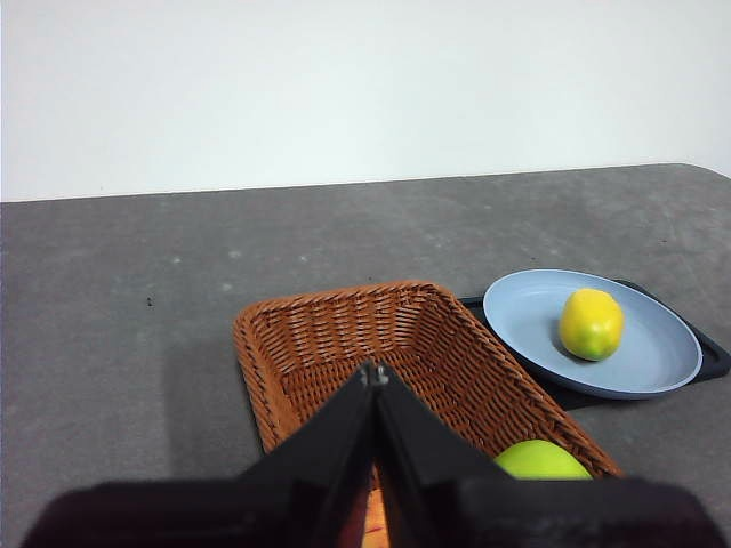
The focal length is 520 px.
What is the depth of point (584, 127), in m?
0.950
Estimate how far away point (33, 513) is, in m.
0.324
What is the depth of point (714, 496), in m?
0.381
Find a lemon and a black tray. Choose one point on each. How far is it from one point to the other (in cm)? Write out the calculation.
Lemon: pixel (592, 319), depth: about 46.9 cm
Black tray: pixel (585, 400), depth: about 45.3 cm
Gap in the image plane: about 7.0 cm
Depth gap = 46.9 - 45.3 = 1.6 cm
Distance = sqrt(gap in the image plane^2 + depth gap^2) = sqrt(7.0^2 + 1.6^2) = 7.2 cm
